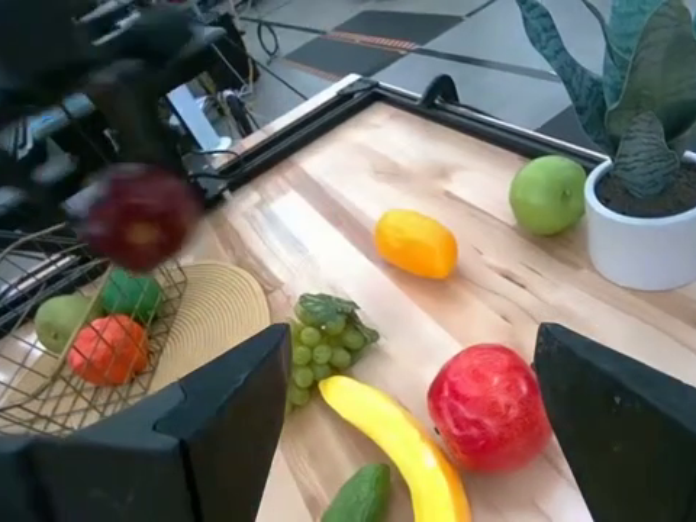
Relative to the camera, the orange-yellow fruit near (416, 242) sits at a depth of 447 mm.
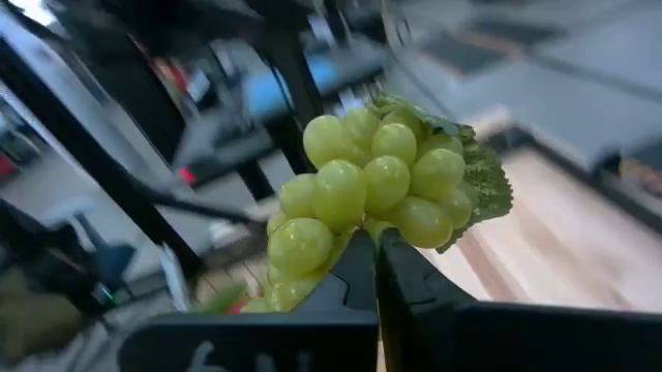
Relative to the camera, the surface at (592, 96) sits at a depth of 2098 mm.
